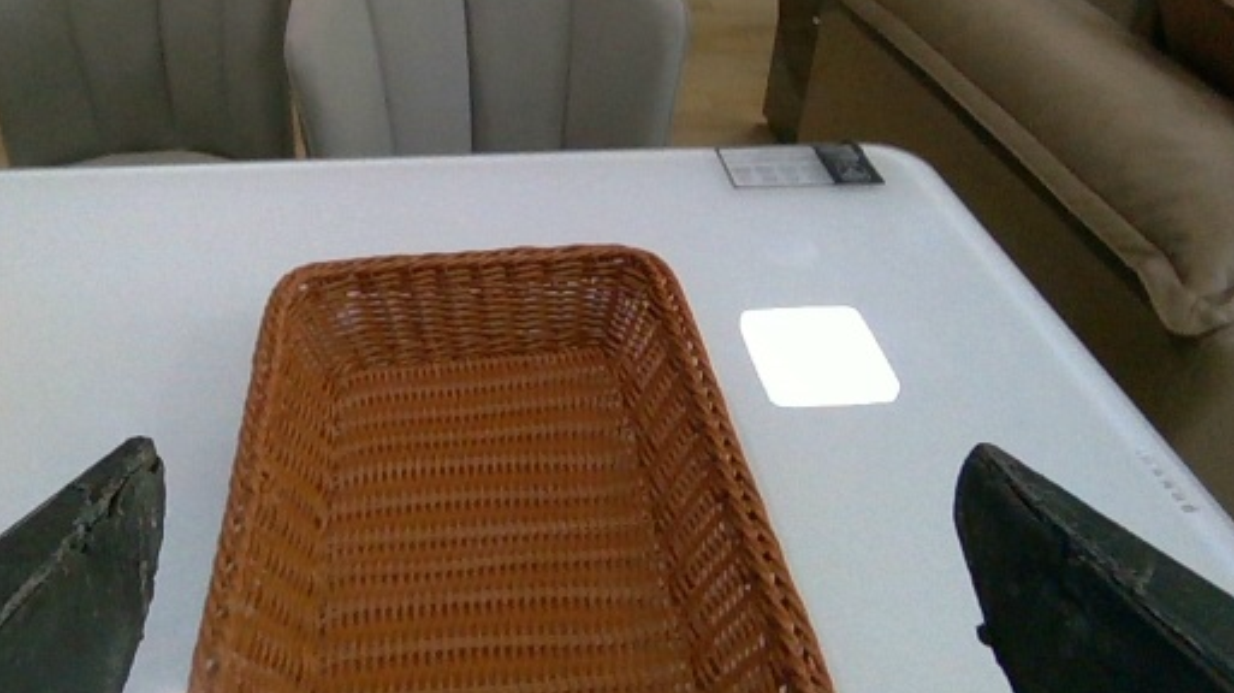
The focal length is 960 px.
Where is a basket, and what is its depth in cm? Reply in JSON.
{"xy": [499, 585], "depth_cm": 47.0}
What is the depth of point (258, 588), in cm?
42.2
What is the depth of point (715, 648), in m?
0.418
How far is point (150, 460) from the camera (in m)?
0.095
